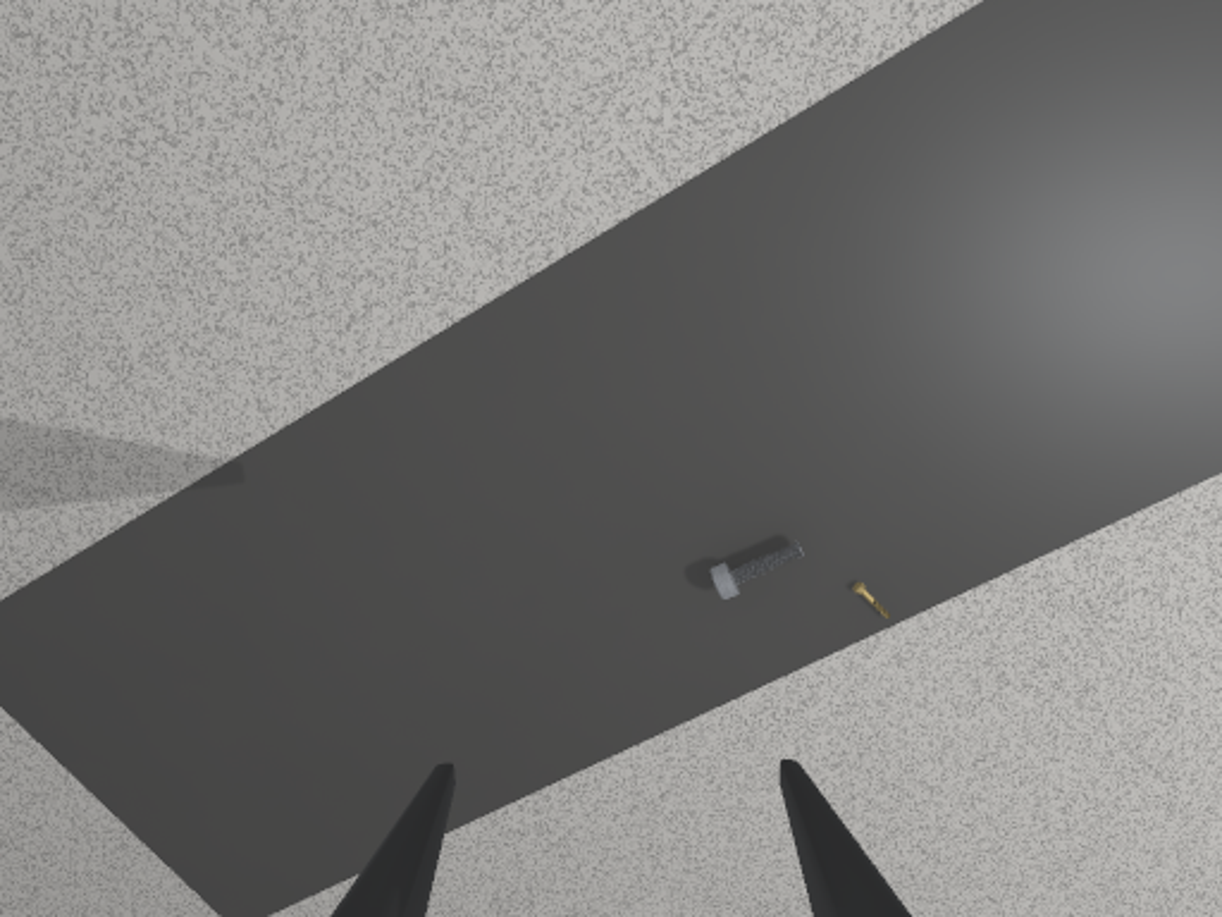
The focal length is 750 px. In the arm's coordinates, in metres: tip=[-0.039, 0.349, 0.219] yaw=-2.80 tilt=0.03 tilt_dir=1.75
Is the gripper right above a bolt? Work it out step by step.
Bolt: pixel (750, 569)
Going straight down, the gripper lands at: (615, 476)
Gap right in the picture ≈ 0.060 m
Gap up in the picture ≈ -0.041 m
Picture right, in the arm's axes = (cos(yaw), sin(yaw)) = (cos(-2.80), sin(-2.80)) = (-0.942, -0.335)
Picture up, in the arm's axes = (-sin(yaw), cos(yaw)) = (0.335, -0.942)
Move = gap right × picture right + gap up × picture up = 0.060 × (-0.942, -0.335) + (-0.041) × (0.335, -0.942) = (-0.070, 0.019) m
Target = tip + move = (-0.039, 0.349) + (-0.070, 0.019) = (-0.109, 0.368) m
Length of the move = √((-0.070)² + 0.019²) = 0.073 m
Lined up (within 0.02 m)? 0.073 ≥ 0.02, so no
